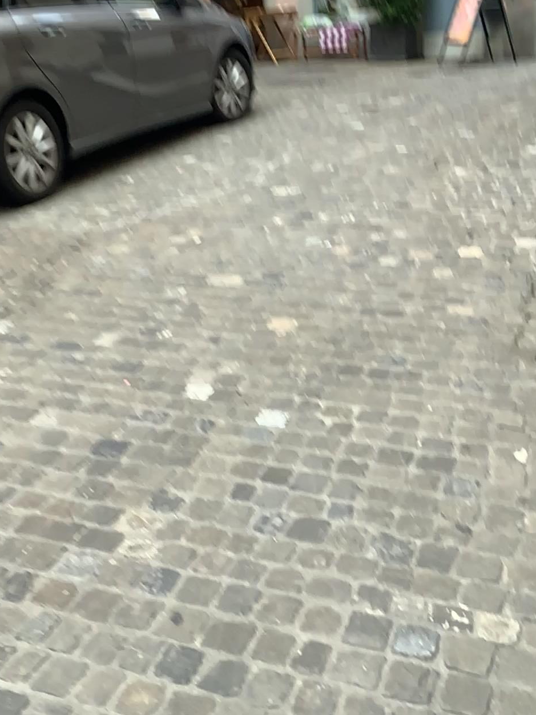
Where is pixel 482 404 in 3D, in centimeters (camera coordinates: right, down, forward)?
(67, 15, 286)

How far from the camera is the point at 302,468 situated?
2580 millimetres

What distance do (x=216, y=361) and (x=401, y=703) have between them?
164 centimetres

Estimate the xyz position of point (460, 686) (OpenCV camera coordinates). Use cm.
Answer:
(38, 65, 183)

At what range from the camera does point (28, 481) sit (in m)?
2.59

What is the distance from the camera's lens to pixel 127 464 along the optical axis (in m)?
2.64

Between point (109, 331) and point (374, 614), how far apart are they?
73.4 inches

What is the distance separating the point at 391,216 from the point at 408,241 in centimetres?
45

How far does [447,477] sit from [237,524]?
593 millimetres

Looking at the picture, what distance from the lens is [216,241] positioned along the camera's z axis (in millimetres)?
4577

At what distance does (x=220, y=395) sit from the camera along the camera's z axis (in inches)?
118

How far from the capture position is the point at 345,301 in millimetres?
3698

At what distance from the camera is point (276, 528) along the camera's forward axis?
2329 millimetres

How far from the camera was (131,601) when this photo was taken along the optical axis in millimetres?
2106

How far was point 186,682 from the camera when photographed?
1880mm

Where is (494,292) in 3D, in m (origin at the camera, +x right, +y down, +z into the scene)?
(0.93, -0.26, 3.70)
